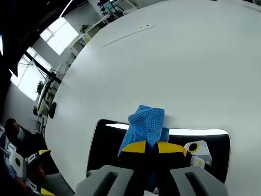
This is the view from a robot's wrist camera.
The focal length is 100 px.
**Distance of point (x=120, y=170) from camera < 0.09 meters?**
yep

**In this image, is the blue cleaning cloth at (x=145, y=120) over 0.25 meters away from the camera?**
nope

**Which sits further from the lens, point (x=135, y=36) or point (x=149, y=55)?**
point (x=135, y=36)

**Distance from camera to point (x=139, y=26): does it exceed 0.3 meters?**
yep

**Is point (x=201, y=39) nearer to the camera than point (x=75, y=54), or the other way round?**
point (x=201, y=39)

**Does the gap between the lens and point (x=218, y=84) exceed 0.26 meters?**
nope

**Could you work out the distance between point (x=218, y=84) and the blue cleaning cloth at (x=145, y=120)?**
0.126 meters

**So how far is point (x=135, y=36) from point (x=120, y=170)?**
0.397 meters

